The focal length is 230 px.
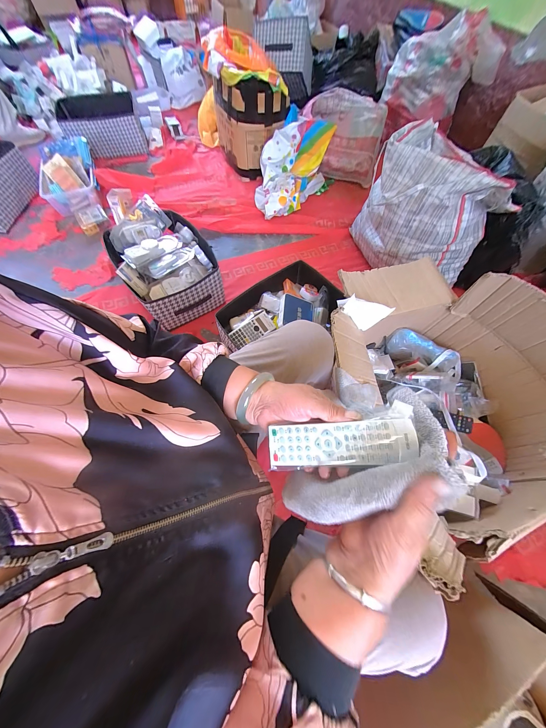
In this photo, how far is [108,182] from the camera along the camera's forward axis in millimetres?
1345

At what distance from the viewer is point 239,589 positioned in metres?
0.192

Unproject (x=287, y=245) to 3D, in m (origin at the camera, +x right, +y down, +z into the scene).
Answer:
(0.076, -0.606, 1.193)

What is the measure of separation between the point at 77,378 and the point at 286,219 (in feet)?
4.464

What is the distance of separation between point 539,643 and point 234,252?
1.420 metres

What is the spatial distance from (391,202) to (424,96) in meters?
1.056

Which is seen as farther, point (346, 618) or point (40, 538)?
point (346, 618)

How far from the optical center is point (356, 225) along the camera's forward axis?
1118 mm

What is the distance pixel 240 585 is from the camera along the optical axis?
0.194m

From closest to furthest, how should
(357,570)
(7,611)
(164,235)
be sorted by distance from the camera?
1. (7,611)
2. (357,570)
3. (164,235)

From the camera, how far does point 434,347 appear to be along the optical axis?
69.3cm

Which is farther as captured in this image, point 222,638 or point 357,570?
point 357,570

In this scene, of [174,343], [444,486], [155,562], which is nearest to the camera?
[155,562]

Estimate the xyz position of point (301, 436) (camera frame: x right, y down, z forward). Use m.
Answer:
(0.033, 0.084, 0.270)

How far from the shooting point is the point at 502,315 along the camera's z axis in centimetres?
55.4

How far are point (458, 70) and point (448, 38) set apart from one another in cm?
14.2

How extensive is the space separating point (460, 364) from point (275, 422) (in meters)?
0.697

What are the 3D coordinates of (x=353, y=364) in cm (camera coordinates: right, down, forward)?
(15.5, 0.1, 45.0)

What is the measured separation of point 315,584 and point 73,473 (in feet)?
0.759

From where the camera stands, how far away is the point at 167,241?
912 millimetres

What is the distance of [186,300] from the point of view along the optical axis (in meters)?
0.857

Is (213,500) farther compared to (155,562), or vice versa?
(213,500)

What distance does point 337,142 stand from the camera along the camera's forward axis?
128.0 cm
